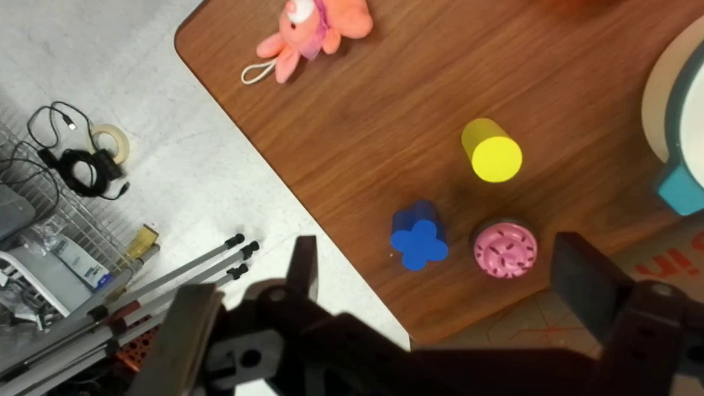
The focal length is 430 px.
pixel (414,9) distance to camera:
0.30 metres
sensor-to-pixel (606,23) distance:
0.29 metres
shallower of pixel (387,102) and pixel (372,335):
Pixel (372,335)
proximity winner pixel (369,279) vs pixel (547,134):
Pixel (547,134)
